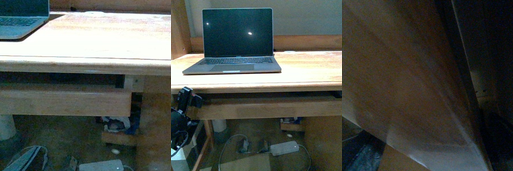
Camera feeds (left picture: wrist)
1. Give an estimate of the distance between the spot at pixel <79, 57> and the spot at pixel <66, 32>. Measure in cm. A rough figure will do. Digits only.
16
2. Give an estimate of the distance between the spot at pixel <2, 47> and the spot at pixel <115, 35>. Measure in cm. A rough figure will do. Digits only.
22
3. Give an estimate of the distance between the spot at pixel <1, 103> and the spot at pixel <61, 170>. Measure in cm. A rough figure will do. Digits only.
79
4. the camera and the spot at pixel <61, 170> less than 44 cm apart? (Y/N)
N
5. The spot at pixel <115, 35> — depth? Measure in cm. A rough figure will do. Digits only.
47
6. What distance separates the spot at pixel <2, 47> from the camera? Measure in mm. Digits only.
399
